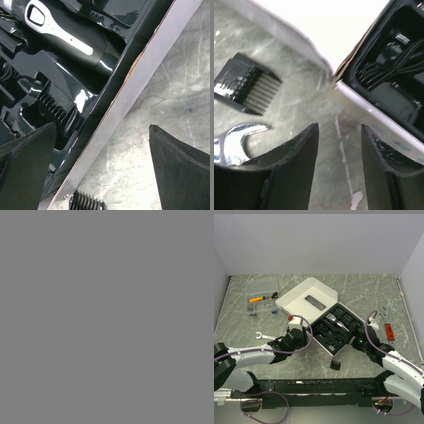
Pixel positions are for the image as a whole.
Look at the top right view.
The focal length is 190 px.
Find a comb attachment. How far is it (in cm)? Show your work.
Pixel: (245, 83)
Edges: (233, 108), (258, 63)
Span in pixels = sqrt((258 - 233)^2 + (108 - 63)^2) = 51 px
Actual span ≈ 4.9 cm
Distance from the camera = focal length * actual span / span in pixels = 190 * 4.9 / 51 = 18.3 cm
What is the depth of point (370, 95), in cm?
15.7
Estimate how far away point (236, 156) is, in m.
0.17
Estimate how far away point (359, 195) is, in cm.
20.0
